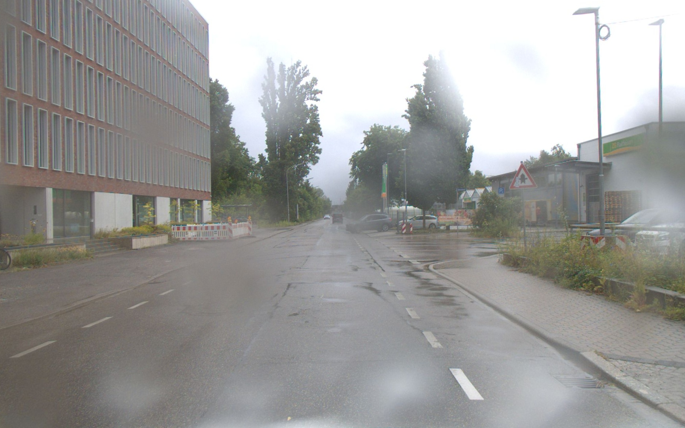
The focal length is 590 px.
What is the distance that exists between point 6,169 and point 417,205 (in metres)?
39.9

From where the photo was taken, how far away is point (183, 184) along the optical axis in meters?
54.0

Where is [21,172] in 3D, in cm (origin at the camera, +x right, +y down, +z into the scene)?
(-1568, -195, 2887)

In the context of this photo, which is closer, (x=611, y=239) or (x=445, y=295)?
(x=445, y=295)

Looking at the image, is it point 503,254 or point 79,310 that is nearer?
point 79,310

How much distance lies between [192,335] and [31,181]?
25653mm

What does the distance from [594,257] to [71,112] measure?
29820 mm

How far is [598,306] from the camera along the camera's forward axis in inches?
381

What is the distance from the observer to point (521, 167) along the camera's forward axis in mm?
17663

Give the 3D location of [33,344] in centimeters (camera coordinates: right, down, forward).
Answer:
(-436, 175, 835)

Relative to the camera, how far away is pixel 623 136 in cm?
5185

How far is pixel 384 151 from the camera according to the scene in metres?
71.7

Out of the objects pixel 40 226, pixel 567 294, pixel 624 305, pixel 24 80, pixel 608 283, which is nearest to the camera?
pixel 624 305

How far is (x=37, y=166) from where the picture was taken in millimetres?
30137

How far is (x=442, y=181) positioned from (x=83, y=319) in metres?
38.5

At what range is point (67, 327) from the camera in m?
9.47

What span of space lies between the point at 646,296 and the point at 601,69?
7.80 metres

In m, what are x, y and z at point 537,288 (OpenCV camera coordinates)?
(4.05, 1.47, 12.15)

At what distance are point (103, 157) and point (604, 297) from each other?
34341mm

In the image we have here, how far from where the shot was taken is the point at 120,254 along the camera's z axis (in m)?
29.8

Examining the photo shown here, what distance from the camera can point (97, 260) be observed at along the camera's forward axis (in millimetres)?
25616

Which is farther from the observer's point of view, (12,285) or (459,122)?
(459,122)

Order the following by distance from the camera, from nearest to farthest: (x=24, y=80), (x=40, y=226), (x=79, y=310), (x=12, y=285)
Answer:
(x=79, y=310) < (x=12, y=285) < (x=24, y=80) < (x=40, y=226)
